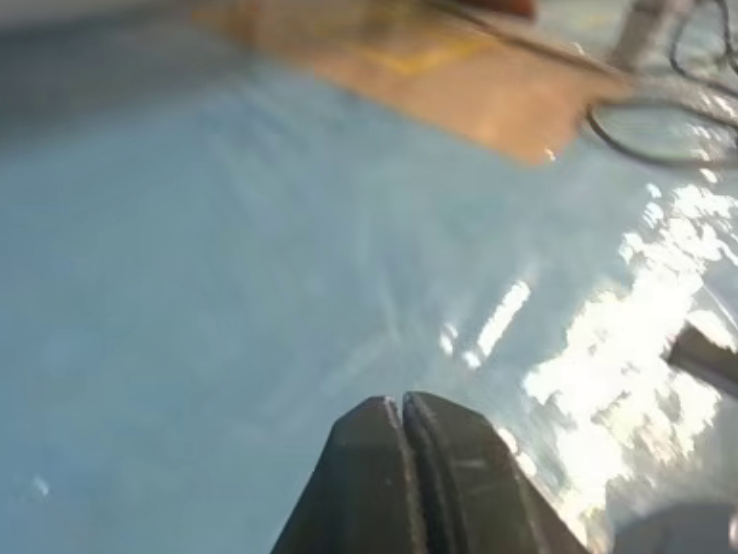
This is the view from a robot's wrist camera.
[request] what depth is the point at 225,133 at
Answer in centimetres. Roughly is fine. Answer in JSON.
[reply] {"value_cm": 52}
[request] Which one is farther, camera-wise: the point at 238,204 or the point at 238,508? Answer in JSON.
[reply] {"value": "point at 238,204"}
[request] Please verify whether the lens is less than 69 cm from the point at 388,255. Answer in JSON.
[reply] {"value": true}
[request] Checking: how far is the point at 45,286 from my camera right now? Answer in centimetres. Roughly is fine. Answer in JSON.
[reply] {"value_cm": 32}
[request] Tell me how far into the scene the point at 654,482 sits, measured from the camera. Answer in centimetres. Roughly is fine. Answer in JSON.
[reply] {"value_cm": 30}
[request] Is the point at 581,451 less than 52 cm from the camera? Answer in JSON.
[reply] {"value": true}
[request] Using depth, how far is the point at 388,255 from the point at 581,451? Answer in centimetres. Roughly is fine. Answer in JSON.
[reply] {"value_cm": 15}
